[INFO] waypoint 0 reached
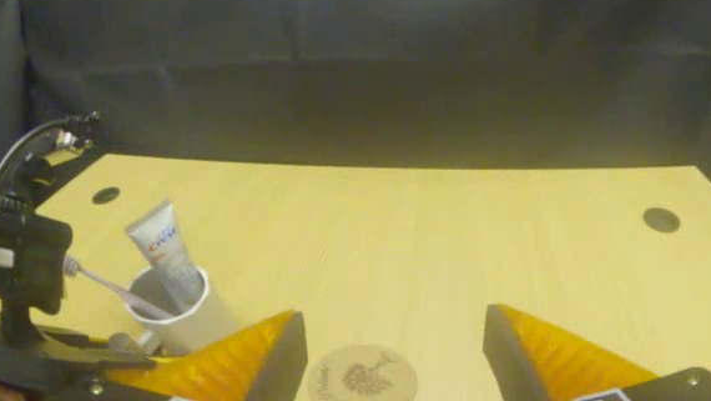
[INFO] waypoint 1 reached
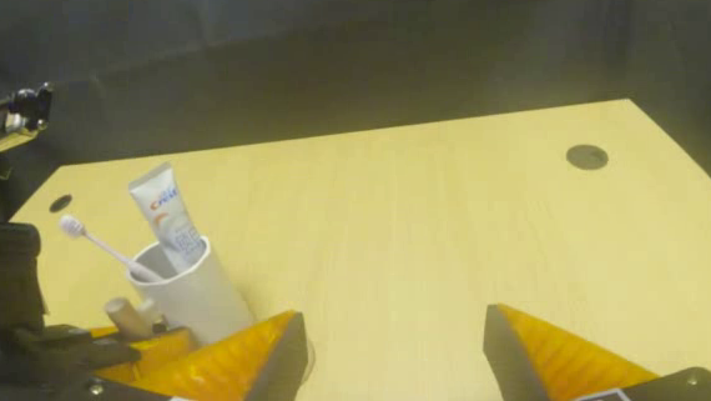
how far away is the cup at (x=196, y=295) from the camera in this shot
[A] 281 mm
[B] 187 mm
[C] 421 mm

A

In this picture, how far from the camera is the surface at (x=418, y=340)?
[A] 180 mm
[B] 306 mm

B

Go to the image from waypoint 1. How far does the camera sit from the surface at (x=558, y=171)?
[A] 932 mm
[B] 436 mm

B

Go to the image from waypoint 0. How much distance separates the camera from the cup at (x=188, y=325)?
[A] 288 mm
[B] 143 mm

A

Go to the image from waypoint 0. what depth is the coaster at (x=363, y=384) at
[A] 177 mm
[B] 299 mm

B

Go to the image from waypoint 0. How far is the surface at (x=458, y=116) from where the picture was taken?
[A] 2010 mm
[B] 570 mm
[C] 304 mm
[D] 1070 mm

B

